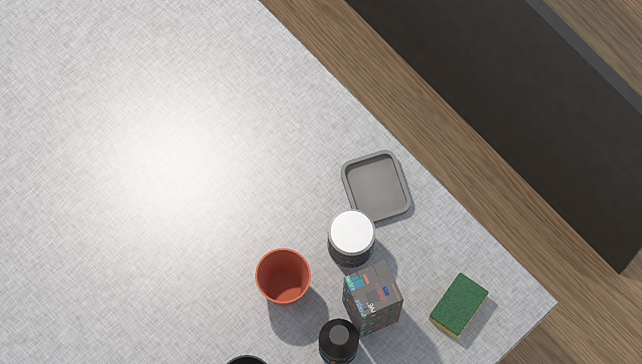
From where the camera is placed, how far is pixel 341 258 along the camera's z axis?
3.318 meters

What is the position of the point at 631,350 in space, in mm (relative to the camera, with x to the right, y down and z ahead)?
(600, 325, 4082)

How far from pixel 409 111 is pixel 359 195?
0.808 metres

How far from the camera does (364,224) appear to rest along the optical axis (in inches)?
129.33

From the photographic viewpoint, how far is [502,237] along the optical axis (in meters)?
4.132

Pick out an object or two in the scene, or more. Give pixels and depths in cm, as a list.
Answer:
- cup (282,276): 337.3 cm
- bottle (338,341): 322.7 cm

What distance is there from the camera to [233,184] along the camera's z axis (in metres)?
3.411

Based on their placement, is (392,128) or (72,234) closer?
(72,234)

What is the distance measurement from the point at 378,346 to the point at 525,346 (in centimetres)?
79.3

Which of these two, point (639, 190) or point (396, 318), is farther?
point (639, 190)

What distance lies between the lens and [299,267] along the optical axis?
3.324 m

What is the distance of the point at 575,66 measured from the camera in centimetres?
337.1

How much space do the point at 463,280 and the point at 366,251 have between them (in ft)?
0.566

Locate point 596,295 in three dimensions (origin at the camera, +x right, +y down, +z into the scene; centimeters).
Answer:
(53.4, 22.0, 410.7)

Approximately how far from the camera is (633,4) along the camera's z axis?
424.1 centimetres

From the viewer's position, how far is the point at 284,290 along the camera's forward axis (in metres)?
3.368

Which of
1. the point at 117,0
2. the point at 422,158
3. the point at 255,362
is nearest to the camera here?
the point at 255,362

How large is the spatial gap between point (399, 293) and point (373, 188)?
29.1cm
